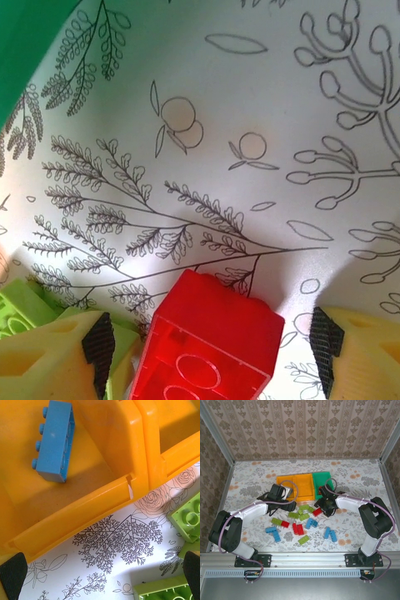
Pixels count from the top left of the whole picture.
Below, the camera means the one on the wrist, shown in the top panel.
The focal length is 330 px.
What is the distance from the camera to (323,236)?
8.0 centimetres

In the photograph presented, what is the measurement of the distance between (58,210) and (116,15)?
0.220ft

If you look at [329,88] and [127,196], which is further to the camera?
[127,196]

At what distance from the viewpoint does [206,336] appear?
0.080 m

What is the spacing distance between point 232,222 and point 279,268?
1.8cm

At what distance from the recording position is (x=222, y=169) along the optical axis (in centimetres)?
8.3

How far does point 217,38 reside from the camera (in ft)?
0.233

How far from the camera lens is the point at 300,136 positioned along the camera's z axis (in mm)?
73

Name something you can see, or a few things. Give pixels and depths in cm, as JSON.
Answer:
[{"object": "red brick", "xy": [214, 321], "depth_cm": 8.5}, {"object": "table", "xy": [356, 167], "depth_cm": 7.1}]

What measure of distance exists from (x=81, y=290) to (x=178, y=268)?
0.162 ft

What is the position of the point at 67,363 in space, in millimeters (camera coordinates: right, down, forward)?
(-27, 34, 67)

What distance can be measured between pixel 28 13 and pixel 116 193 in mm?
52

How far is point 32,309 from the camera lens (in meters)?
0.128

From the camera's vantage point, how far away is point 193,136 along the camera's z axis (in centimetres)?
8.3

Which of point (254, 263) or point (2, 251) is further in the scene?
point (2, 251)

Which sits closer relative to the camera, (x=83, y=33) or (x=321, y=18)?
(x=321, y=18)

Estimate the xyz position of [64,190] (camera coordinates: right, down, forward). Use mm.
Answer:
(-45, -3, 109)

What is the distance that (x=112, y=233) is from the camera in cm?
10.9
